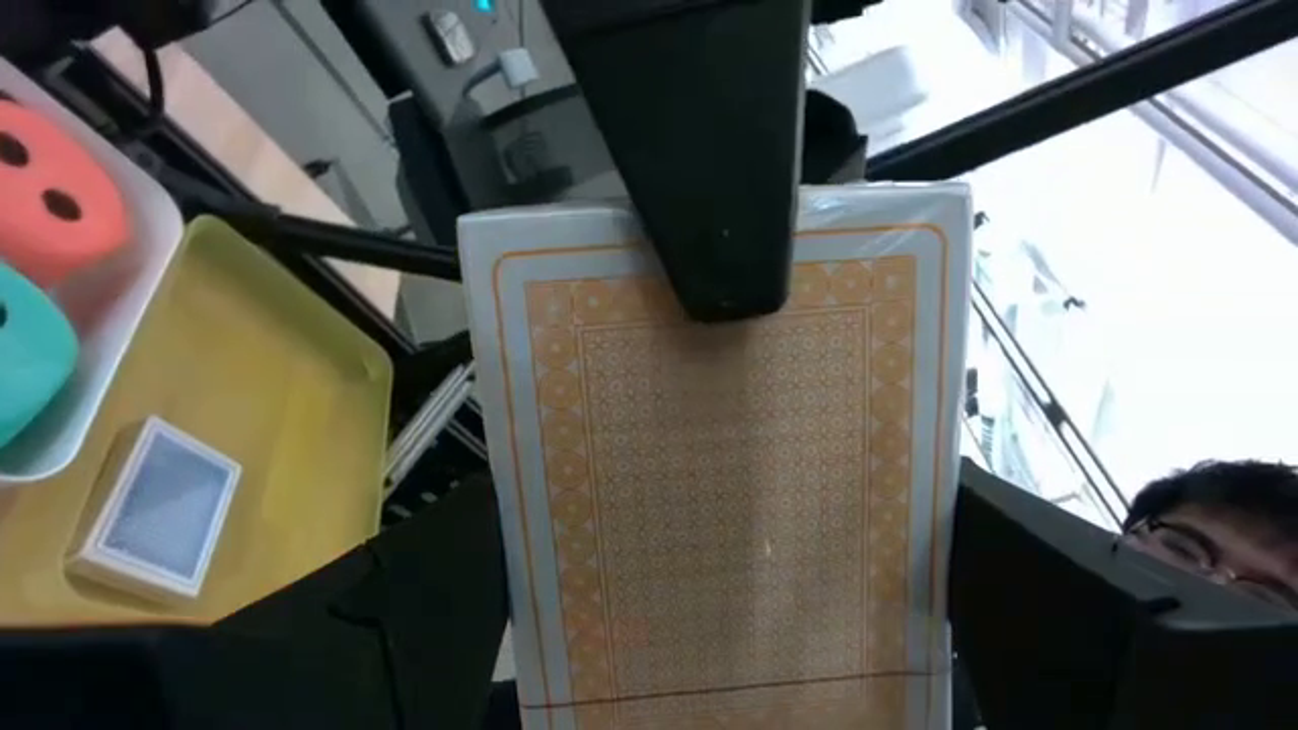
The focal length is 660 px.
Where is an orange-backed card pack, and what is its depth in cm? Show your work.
Position in the image: (723, 455)
Opposite edges: (491, 457), (956, 457)
Apparent span = 956 - 491 = 465 px
Real span ≈ 6.2 cm
Depth = focal length · real span / apparent span = 660 · 6.2 / 465 = 8.8 cm
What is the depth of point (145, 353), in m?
0.407
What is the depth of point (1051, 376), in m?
3.524
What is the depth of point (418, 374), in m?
0.621
